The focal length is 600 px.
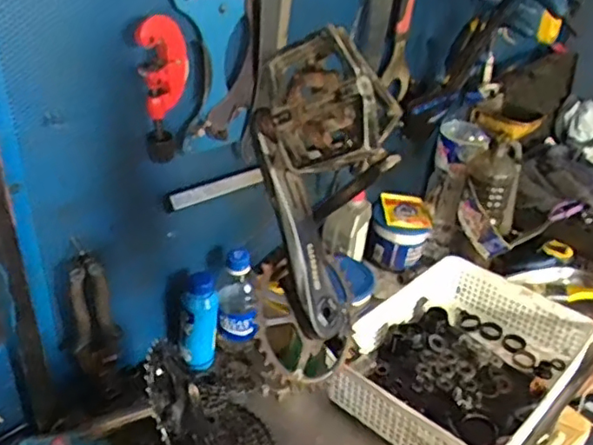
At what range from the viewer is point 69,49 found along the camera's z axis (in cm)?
56.5

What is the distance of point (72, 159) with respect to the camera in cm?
60.5

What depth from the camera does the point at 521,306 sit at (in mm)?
925

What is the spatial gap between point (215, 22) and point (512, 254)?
76.8 cm

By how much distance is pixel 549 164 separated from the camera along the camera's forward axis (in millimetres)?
1252

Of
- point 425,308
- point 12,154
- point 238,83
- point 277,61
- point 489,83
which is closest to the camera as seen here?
point 277,61

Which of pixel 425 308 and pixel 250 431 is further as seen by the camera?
pixel 425 308

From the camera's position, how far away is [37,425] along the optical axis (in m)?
0.694

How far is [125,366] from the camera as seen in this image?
2.457ft

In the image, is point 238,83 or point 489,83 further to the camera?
point 489,83

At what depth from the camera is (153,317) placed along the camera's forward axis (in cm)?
78.5

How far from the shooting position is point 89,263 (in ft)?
2.117

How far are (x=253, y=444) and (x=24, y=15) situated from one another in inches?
20.42

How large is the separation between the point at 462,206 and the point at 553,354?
0.267 metres

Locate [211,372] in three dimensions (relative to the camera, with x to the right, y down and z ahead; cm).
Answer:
(-11.9, 21.0, 83.5)

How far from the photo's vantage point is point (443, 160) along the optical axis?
1.033 meters

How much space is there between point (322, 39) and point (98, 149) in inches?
11.70

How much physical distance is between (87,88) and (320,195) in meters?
0.444

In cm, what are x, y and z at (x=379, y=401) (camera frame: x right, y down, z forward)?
(10.1, 21.8, 72.9)

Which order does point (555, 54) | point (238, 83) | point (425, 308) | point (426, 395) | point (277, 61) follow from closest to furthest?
1. point (277, 61)
2. point (238, 83)
3. point (426, 395)
4. point (425, 308)
5. point (555, 54)

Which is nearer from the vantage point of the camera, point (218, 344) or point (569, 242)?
point (218, 344)

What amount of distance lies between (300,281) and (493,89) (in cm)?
76.8

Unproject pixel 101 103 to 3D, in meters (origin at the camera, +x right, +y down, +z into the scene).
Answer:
(-0.200, -0.121, 0.611)
